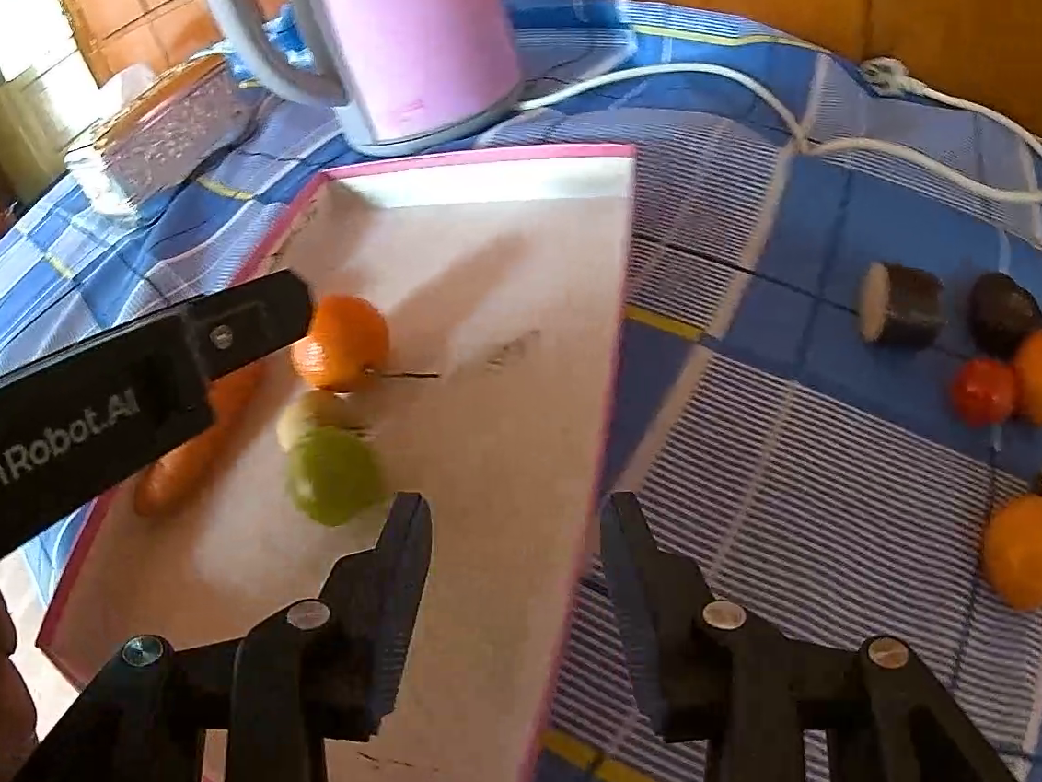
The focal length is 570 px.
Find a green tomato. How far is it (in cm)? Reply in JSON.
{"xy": [334, 479], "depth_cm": 17.0}
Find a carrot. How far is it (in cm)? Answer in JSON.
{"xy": [181, 471], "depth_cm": 19.8}
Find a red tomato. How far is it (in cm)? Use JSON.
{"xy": [984, 392], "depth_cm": 15.6}
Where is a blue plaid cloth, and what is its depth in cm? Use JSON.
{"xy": [810, 462], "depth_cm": 17.3}
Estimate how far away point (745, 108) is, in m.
0.330
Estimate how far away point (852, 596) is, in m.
0.140
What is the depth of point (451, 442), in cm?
20.0
